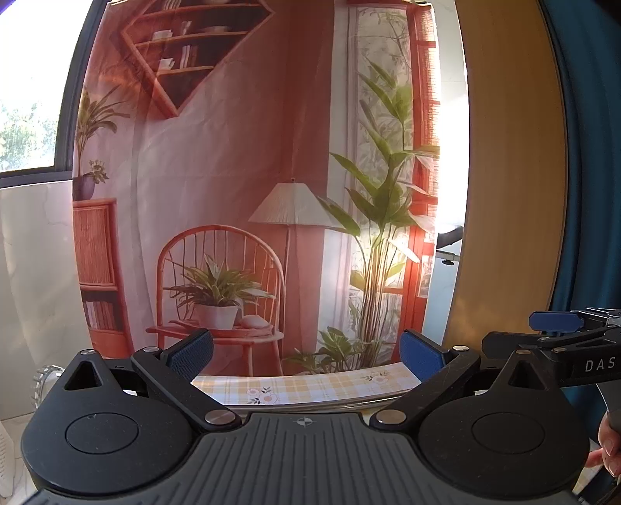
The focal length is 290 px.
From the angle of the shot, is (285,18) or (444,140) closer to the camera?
(285,18)

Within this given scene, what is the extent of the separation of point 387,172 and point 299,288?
0.501 meters

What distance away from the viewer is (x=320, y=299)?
1.013 metres

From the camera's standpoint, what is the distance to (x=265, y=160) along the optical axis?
0.875 meters

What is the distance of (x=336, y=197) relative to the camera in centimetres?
92.5

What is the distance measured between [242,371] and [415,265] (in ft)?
2.534

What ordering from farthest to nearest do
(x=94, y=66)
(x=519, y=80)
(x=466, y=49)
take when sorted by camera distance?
(x=94, y=66), (x=466, y=49), (x=519, y=80)

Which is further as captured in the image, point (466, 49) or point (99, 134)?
point (99, 134)

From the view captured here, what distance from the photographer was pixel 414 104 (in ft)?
2.859

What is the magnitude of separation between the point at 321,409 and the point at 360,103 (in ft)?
2.941

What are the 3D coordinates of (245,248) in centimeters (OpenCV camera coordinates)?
(-19.3, -4.3, 94.6)

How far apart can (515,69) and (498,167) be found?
363mm

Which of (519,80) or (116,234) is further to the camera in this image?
(116,234)

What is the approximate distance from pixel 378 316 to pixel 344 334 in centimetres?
14.5

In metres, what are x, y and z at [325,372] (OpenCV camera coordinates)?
(0.085, 0.437, 1.082)

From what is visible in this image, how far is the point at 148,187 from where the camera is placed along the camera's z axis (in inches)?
35.11

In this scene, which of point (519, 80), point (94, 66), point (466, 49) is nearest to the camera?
point (519, 80)

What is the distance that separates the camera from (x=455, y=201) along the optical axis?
40.05 inches

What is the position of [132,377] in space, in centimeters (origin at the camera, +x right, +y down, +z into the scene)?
(-5.8, 3.9, 8.0)

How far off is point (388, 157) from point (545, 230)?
0.582m

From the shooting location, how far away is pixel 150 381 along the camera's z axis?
7.2 cm

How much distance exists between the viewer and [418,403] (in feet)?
0.210

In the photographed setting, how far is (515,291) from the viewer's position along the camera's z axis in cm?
74.5
